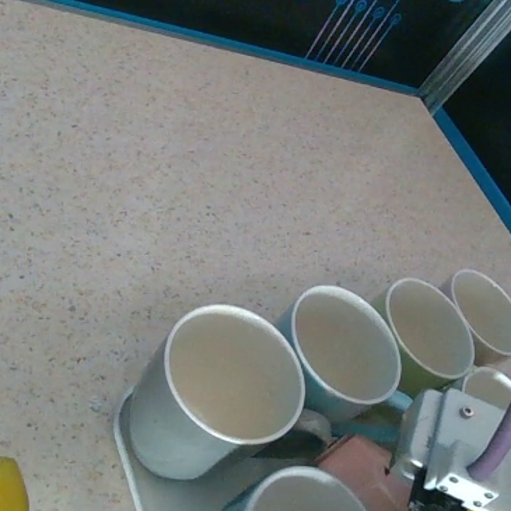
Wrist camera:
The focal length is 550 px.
(1) If someone slid the white mug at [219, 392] over to the tray at [175, 508], would it travel up or down in the frame?
Solution: down
(2) Which horizontal side of the tray at [175, 508] does the robot's hand occupy in the photo?
Solution: right
(3) As seen from the wrist camera, should the white mug be pushed left or right so that it lines up with the gripper?
Solution: right
(4) Would a 14 inches advance along the gripper axis leave the fingertips short of the level of the tray at [175, 508]?
Solution: no
